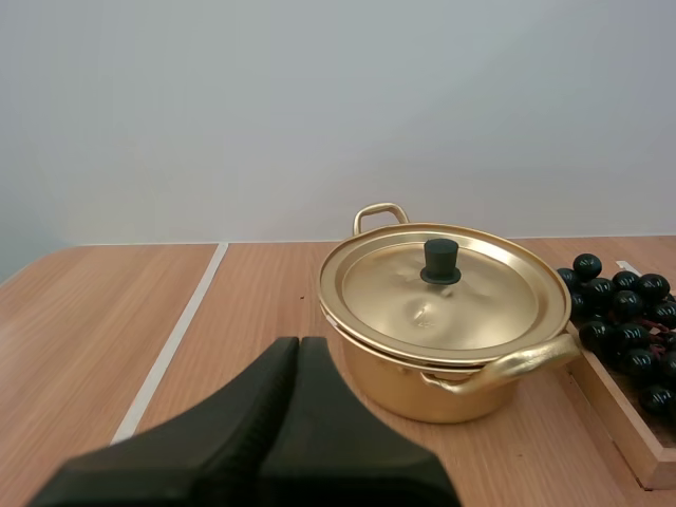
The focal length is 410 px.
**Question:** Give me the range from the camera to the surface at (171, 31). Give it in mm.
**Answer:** 393

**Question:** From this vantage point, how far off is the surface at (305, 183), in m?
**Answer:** 0.471

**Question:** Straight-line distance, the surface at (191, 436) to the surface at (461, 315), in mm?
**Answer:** 218

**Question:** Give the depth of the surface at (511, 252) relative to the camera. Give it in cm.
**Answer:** 32.3

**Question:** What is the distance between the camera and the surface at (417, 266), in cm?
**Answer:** 30.2

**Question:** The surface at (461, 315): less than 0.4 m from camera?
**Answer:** Yes

